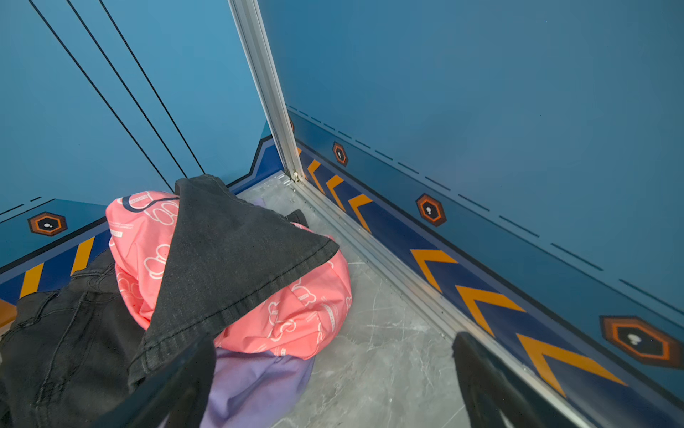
Input: What is the Euclidean distance from the gripper fingertips to the lavender cloth located at (x=260, y=382)? Tell me briefly.
Output: Close to 247 millimeters.
Input: Along the line the hand is pointing, how far ahead of the fingertips does the pink printed cloth located at (x=293, y=324) lie? Tell me briefly.
Output: That'd be 135 millimeters.
Input: What's the lateral misalignment of the pink printed cloth located at (x=293, y=324) relative to the jaws? Tell me briefly.
Output: It comes to 47 millimeters left.
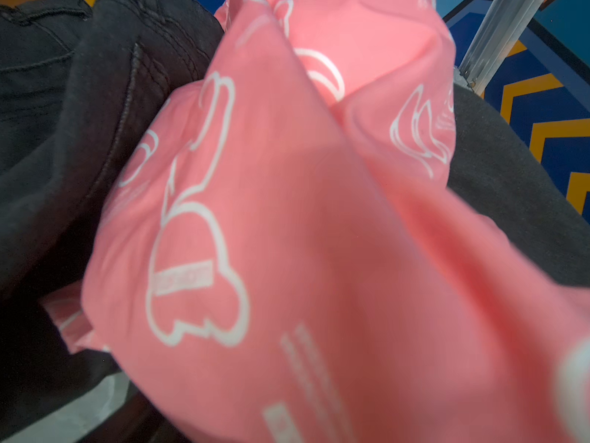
Input: What is the Euclidean distance from the gripper fingertips to the black garment located at (x=498, y=178)? Tell me briefly.
Output: Close to 190 millimeters.
